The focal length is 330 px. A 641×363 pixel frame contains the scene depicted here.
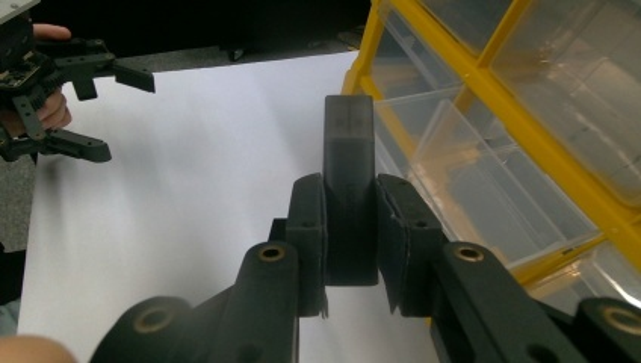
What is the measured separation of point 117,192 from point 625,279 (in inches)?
16.88

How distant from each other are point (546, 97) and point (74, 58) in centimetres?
38.2

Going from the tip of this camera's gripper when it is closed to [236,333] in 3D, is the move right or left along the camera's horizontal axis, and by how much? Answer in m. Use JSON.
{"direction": "left", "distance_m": 0.022}

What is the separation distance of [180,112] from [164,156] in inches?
3.08

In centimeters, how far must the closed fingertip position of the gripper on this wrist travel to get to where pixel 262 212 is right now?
27.4

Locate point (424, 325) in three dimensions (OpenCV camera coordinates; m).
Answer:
(0.102, 0.143, 0.322)

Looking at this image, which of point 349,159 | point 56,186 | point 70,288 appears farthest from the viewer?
point 56,186

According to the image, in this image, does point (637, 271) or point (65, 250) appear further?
point (65, 250)

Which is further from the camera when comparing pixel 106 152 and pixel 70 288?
pixel 70 288

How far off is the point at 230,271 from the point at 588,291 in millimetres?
283

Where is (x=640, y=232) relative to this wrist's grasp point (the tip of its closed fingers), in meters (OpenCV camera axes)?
(0.139, 0.017, 0.039)

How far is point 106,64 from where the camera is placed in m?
0.315

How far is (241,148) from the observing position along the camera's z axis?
16.72 inches

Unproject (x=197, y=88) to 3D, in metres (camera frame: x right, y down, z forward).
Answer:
(-0.179, -0.135, 0.480)

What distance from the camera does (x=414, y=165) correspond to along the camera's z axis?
0.293 metres

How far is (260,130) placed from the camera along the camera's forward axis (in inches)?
17.65

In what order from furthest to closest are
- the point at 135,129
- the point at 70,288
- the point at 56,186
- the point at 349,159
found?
the point at 135,129
the point at 56,186
the point at 70,288
the point at 349,159

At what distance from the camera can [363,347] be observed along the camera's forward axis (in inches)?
11.97

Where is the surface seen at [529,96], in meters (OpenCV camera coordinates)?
(0.124, -0.050, 0.192)

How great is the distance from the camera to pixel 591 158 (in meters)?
0.168

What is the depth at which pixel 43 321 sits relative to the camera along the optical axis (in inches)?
11.10

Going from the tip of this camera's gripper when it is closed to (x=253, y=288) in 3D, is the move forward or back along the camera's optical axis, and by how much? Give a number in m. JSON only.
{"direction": "back", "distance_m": 0.053}

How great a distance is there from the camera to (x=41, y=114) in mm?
294

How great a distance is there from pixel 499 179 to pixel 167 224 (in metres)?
0.316

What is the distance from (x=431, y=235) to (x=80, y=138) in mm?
290

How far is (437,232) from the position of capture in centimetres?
7.2
